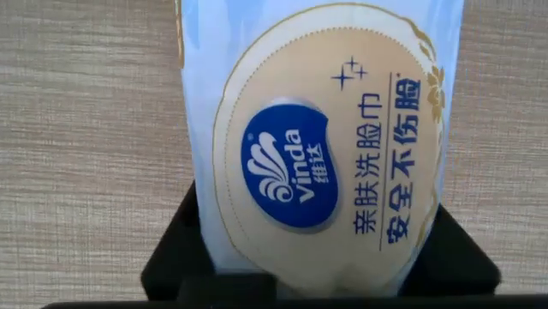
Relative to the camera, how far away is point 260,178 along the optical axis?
68 mm

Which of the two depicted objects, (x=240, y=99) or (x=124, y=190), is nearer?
(x=240, y=99)

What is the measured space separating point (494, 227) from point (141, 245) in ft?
0.746

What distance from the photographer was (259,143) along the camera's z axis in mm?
67

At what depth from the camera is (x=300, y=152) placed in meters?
0.066

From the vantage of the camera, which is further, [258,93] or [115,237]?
[115,237]

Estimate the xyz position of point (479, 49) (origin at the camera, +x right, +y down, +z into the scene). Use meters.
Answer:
(0.126, -0.064, 0.171)

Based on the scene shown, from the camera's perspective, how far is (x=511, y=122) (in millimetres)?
177

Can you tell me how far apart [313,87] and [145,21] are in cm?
14.0

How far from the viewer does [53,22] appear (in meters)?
0.157

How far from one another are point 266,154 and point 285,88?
0.052ft

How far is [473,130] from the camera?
17.6 cm

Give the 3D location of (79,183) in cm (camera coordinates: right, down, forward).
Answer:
(-11.6, 1.7, 16.7)

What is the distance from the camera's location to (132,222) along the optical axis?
0.562ft

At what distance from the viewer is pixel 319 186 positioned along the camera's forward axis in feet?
0.221

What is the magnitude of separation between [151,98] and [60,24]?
2.53 inches

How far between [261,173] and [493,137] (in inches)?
7.10

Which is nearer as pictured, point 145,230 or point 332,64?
point 332,64

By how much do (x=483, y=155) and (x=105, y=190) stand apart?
236mm

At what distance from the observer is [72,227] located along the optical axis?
17.0 centimetres

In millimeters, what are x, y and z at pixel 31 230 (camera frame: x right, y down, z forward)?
(-146, 46, 169)
